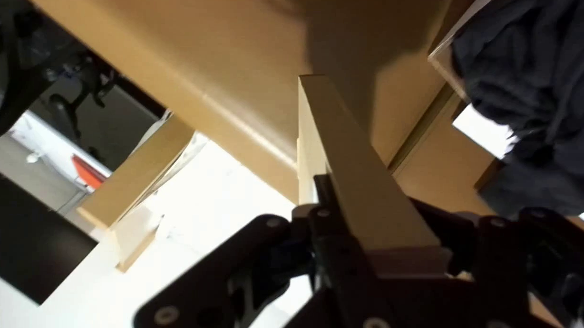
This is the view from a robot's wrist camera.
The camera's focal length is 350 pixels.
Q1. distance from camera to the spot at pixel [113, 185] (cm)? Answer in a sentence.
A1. From the look of it, the spot at pixel [113, 185] is 67.5 cm from the camera.

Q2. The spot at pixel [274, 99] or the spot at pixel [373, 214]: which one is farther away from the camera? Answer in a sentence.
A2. Between the spot at pixel [373, 214] and the spot at pixel [274, 99], the one that lies farther from the camera is the spot at pixel [274, 99].

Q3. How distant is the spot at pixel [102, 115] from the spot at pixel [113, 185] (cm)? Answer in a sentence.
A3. The distance of the spot at pixel [113, 185] from the spot at pixel [102, 115] is about 179.3 cm.

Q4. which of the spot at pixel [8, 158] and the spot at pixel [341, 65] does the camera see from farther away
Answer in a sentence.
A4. Of the spot at pixel [8, 158] and the spot at pixel [341, 65], the camera is farther from the spot at pixel [8, 158].

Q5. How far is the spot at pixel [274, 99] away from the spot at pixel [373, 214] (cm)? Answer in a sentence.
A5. As the crow flies, the spot at pixel [274, 99] to the spot at pixel [373, 214] is 35.3 cm.

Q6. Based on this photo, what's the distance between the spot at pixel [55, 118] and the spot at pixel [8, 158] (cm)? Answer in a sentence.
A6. Measured in 3D, the distance from the spot at pixel [55, 118] to the spot at pixel [8, 158] is 93.9 cm.

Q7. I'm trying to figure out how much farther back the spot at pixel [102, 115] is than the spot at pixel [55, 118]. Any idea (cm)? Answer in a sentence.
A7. Measured from the camera, the spot at pixel [102, 115] sits behind the spot at pixel [55, 118] by 81.0 cm.

